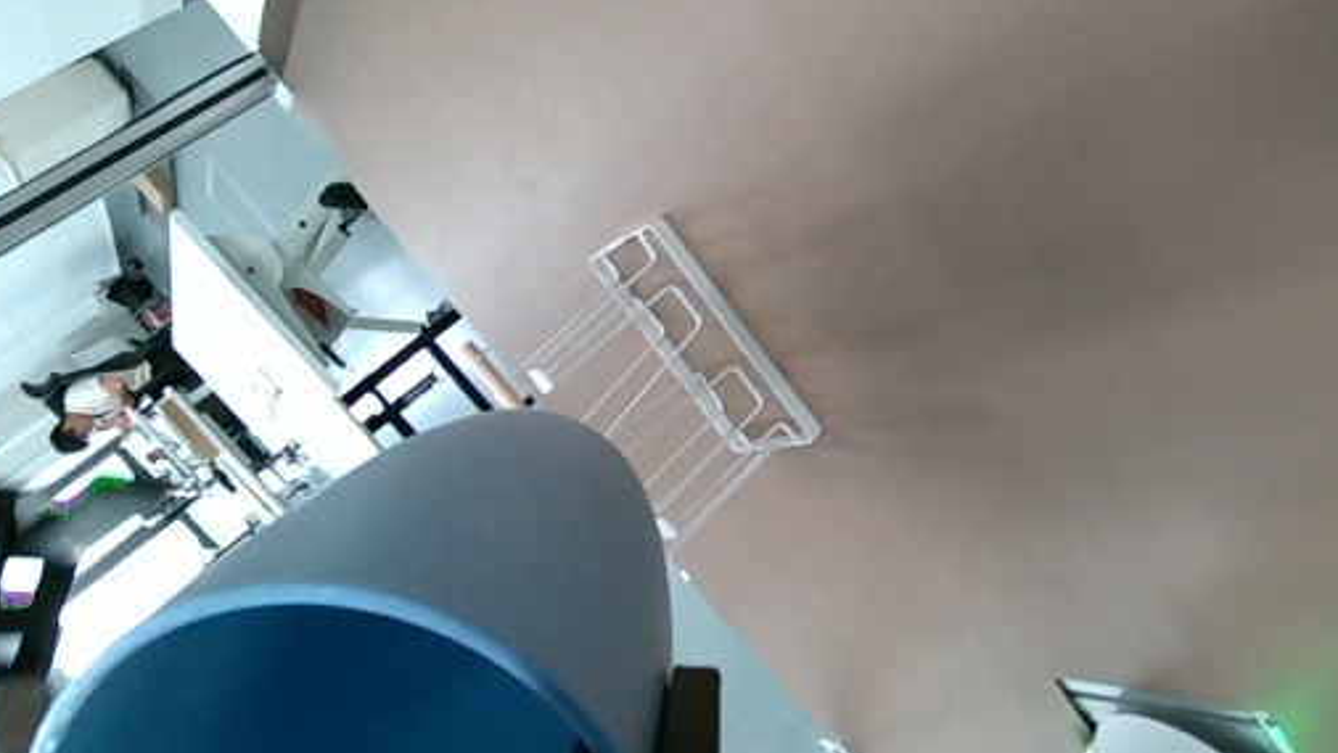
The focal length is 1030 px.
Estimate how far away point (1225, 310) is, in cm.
51.5
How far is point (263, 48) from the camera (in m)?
1.150
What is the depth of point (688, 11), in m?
0.635
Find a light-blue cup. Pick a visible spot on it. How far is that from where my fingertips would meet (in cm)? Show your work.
Where the fingertips would meet: at (666, 727), depth ≈ 16.4 cm
Light-blue cup: at (448, 622), depth ≈ 11.1 cm
Forward = object depth - fingertip depth = 11.1 - 16.4 = -5.3 cm
Right of the fingertips ≈ -2.0 cm
Down from the fingertips ≈ -3.1 cm
Distance = √(forward² + right² + down²) = √((-5.3)² + (-2.0)² + (-3.1)²) = 6.5 cm
